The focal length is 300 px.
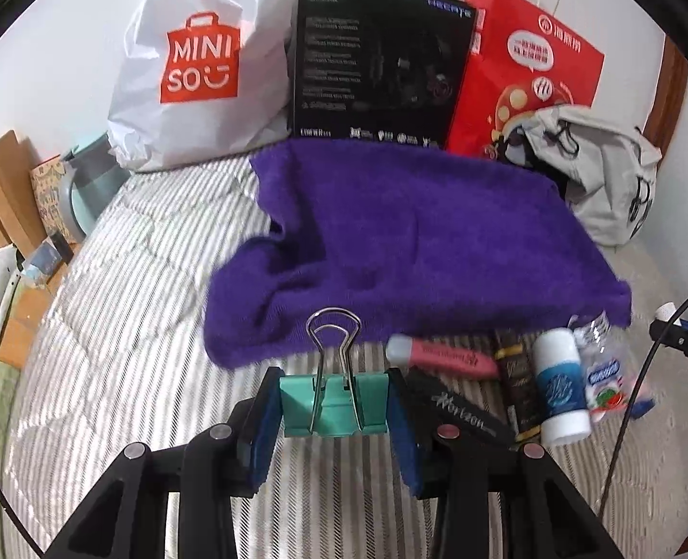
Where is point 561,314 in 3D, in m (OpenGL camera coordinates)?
(0.168, -0.023, -0.182)

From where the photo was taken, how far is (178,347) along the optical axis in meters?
0.169

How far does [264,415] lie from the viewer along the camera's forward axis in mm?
84

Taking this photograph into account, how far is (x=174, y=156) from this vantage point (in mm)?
292

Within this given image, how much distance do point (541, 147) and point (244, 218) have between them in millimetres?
369

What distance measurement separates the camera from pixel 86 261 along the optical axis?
21.0cm

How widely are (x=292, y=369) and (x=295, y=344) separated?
1.5 centimetres

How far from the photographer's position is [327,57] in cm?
27.9

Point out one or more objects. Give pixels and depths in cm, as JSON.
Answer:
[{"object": "purple towel", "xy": [415, 250], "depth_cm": 23.5}, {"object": "teal binder clip", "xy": [332, 407], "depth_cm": 10.9}, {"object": "white shopping bag", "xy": [198, 72], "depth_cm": 21.7}, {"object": "bed", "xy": [111, 303], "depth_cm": 18.4}, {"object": "black case", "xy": [463, 414], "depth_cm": 14.7}, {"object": "black box", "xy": [376, 62], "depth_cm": 28.6}]

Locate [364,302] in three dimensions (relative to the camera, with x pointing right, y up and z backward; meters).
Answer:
(0.011, -0.012, -0.162)

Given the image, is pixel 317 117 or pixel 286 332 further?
pixel 317 117

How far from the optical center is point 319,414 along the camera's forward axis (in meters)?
0.109

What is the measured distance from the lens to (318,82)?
11.96 inches

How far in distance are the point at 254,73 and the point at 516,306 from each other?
32.4cm

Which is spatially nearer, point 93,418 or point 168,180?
point 93,418

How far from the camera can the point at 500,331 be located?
171 millimetres

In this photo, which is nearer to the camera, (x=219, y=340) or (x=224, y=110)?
(x=219, y=340)

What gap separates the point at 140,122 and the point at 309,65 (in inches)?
8.29
